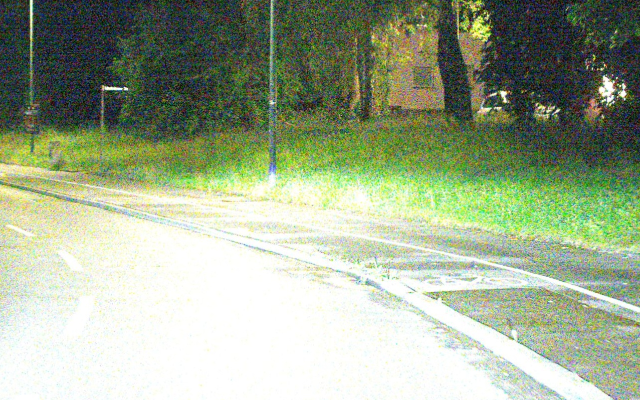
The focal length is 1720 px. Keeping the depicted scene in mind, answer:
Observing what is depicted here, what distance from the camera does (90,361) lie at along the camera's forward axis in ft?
35.8

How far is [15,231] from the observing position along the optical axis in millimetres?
22944

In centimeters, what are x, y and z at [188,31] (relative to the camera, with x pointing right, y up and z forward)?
(-513, 653, 6675)

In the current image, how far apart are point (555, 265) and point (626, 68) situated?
20.4 meters

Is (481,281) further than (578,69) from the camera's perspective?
No

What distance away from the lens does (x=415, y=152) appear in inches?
1350

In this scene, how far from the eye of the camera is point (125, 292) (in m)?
15.2

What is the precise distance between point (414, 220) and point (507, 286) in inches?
389

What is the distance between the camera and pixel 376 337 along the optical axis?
41.4 feet

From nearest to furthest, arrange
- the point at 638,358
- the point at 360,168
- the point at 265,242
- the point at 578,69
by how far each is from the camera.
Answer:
1. the point at 638,358
2. the point at 265,242
3. the point at 360,168
4. the point at 578,69

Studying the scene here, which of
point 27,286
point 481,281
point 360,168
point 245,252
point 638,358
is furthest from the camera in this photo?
point 360,168

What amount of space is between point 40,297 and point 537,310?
4159mm

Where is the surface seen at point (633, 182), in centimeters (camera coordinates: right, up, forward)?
(433, 24, 2390)

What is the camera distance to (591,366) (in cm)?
1068

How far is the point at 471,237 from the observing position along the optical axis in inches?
871

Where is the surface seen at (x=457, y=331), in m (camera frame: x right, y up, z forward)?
(1.05, -0.99, 13.12)

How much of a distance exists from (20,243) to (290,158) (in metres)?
18.1

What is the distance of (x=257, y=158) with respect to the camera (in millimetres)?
40889

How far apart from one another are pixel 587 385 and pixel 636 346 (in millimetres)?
1771

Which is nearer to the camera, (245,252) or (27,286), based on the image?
(27,286)

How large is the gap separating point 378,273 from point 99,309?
4.96m

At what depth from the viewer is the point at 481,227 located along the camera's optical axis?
24.1 m
